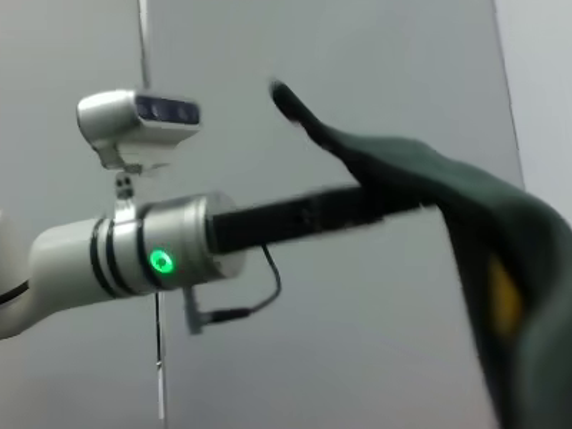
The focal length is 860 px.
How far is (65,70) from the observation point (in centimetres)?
82.3

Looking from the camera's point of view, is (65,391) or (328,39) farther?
(328,39)

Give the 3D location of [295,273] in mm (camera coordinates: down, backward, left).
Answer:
(56, -815, -9)

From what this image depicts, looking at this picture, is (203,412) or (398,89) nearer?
(203,412)

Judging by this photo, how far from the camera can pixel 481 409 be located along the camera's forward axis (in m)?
0.83

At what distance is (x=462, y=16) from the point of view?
0.96 metres

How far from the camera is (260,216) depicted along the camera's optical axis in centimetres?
51.4

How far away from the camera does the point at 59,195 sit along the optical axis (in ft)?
2.57

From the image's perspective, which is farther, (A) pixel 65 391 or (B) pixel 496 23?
(B) pixel 496 23

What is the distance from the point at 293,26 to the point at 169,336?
0.35 m

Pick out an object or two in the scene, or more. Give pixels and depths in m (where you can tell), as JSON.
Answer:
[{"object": "green light", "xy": [159, 259], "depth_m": 0.527}, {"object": "towel", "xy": [562, 363]}]

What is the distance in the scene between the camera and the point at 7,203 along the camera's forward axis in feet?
2.52

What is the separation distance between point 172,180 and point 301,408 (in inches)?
9.50

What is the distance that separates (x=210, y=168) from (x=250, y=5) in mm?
186

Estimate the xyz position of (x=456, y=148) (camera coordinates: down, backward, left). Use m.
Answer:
(-0.070, -0.909, -0.179)

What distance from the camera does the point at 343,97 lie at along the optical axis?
89.1 cm

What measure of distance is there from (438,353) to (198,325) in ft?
0.77

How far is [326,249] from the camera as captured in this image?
83.3 centimetres
